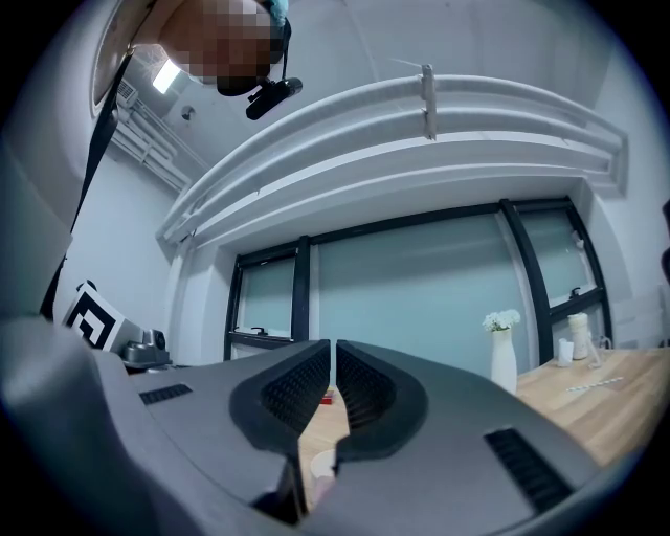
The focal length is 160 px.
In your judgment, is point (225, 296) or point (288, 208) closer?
point (288, 208)

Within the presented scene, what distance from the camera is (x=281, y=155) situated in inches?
33.12

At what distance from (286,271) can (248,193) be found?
2.322ft

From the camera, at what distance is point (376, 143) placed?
75.3 cm

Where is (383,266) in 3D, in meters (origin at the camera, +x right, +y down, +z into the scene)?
(0.329, 0.013, 1.077)

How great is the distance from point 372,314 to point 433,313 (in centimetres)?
39.0

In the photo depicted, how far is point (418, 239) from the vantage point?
1051 mm

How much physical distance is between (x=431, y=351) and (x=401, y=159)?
1201 mm

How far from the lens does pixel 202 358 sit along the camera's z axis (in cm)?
100.1

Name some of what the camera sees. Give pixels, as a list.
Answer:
- cup [321, 464]

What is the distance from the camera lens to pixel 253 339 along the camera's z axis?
46.77 inches

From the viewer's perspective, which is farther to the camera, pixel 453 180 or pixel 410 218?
pixel 410 218

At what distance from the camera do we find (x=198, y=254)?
1.553 m

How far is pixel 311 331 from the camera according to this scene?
109.1 cm

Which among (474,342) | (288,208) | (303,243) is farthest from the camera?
(303,243)

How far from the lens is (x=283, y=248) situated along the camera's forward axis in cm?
139.0

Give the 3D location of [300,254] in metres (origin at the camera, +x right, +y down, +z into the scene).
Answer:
(-0.292, -0.080, 1.269)

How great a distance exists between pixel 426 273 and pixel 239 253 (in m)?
1.788
